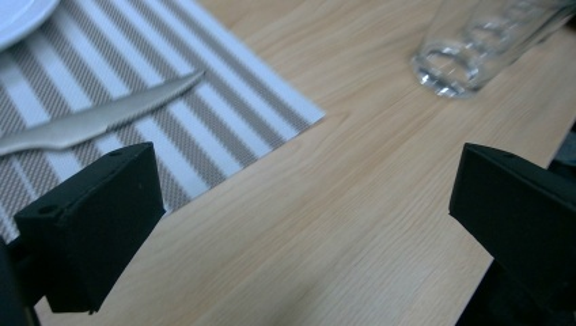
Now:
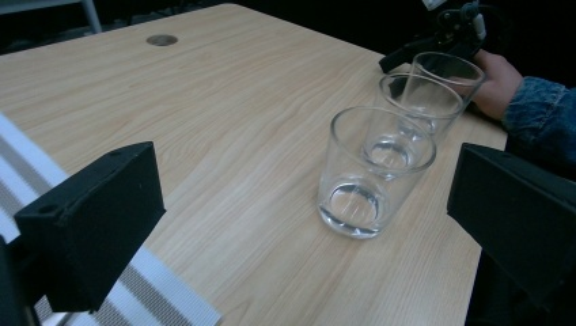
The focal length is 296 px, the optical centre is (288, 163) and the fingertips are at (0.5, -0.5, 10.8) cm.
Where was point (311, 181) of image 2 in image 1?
[407, 43]
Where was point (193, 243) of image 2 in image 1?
[296, 63]
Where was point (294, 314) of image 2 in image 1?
[387, 131]
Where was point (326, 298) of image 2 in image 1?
[417, 128]
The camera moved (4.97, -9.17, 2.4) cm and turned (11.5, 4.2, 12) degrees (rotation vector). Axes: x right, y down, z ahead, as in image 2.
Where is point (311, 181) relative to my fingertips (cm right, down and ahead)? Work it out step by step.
Match in image 1: (407, 43)
Lens distortion: small
With the camera's turn undone = (407, 43) rotated by (-11.5, -4.2, -12) degrees = (357, 92)
Shift in y = 92 − 181 = -89 px
Pixels from centre = 92 − 163 = -71 px
Depth = (focal length × move down − pixels from centre × move ahead) ÷ shift = (296 × (-9.17) − (-71) × 2.4) ÷ (-89) = (-2714.32 − (-170.4)) ÷ (-89) = -2543.92 ÷ (-89) = 28.6 cm
Right of the camera = (x − centre x) × depth ÷ focal length = (311 − 288) × 28.6 ÷ 296 = 2.2 cm
Down from the camera = (y − centre y) × depth ÷ focal length = (181 − 163) × 28.6 ÷ 296 = 1.7 cm
Offset = (right, down, depth) − fingertips = (2.2, 1.7, 28.6) − (0.5, -0.5, 10.8) = (1.7, 2.2, 17.8) cm
Between the fingers? no
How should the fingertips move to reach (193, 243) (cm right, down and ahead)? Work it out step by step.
Match in image 1: (296, 63)
Lens distortion: small
With the camera's turn undone = (296, 63) rotated by (-11.5, -4.2, -12) degrees = (260, 128)
Shift in y = 128 − 243 = -115 px
Pixels from centre = 128 − 163 = -35 px
Depth = (focal length × move down − pixels from centre × move ahead) ÷ shift = (296 × (-9.17) − (-35) × 2.4) ÷ (-115) = (-2714.32 − (-84)) ÷ (-115) = -2630.32 ÷ (-115) = 22.9 cm
Right of the camera = (x − centre x) × depth ÷ focal length = (193 − 288) × 22.9 ÷ 296 = -7.3 cm
Down from the camera = (y − centre y) × depth ÷ focal length = (243 − 163) × 22.9 ÷ 296 = 6.2 cm
Offset = (right, down, depth) − fingertips = (-7.3, 6.2, 22.9) − (0.5, -0.5, 10.8) = (-7.8, 6.7, 12.1) cm
Between the fingers? no
